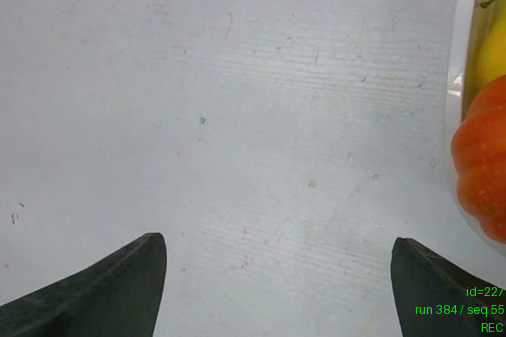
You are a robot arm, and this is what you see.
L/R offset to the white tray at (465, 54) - Right 0.088 metres
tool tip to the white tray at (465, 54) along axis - 0.108 metres
